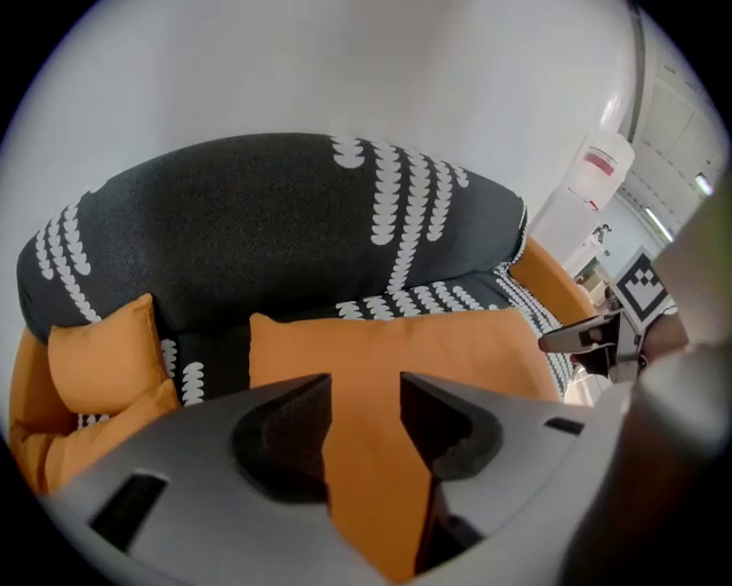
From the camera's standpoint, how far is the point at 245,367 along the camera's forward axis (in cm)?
23.2

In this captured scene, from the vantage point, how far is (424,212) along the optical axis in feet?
0.97

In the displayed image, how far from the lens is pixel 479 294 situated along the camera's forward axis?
46.0 cm

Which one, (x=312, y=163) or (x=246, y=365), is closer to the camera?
(x=312, y=163)

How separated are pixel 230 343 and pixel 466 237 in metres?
0.56

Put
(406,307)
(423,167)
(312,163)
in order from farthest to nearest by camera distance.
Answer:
(406,307) → (423,167) → (312,163)

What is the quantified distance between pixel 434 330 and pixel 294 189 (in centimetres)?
26.7

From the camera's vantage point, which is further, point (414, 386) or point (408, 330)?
point (408, 330)

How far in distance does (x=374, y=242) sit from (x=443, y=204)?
166 mm

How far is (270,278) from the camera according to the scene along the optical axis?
0.24 metres

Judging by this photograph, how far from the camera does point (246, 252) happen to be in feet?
0.67

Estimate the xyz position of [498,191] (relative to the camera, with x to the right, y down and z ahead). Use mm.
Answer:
(382, -292, 380)

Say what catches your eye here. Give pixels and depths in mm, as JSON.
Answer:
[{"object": "cushion", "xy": [378, 342], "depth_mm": 206}]

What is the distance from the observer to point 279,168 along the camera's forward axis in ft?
0.56

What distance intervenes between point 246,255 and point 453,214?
39.4 centimetres

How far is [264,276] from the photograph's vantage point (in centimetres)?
23.8

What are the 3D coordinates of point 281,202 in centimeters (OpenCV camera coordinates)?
(-10.6, -11.7, 19.3)

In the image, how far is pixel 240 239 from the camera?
7.59 inches
